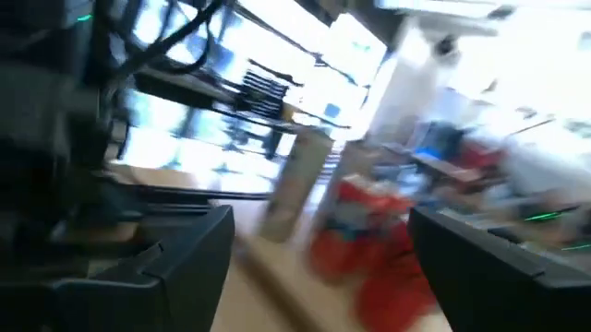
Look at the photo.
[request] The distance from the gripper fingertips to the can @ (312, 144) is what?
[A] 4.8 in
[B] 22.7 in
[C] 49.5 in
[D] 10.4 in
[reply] [D] 10.4 in
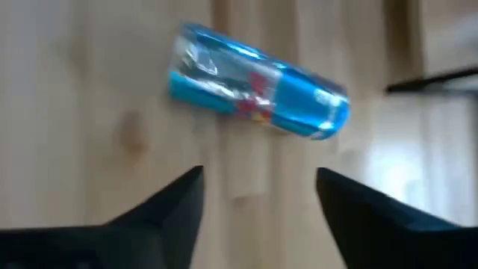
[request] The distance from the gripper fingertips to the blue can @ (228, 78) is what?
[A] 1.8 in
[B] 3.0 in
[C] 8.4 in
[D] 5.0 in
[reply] [B] 3.0 in
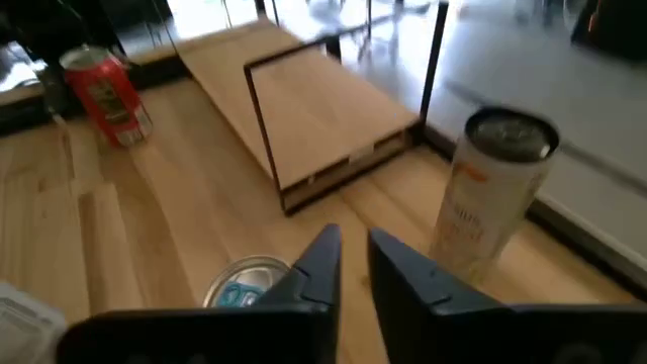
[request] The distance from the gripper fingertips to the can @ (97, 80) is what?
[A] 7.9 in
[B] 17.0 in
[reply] [B] 17.0 in
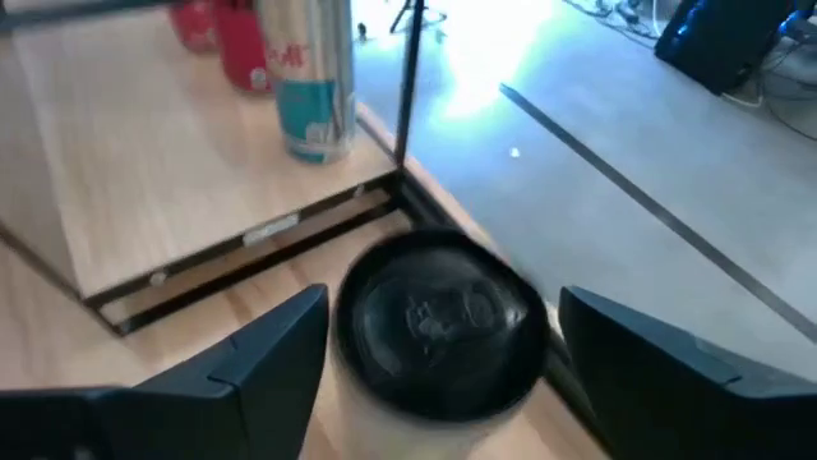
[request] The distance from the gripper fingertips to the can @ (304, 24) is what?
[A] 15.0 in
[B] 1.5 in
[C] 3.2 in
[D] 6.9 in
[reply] [D] 6.9 in
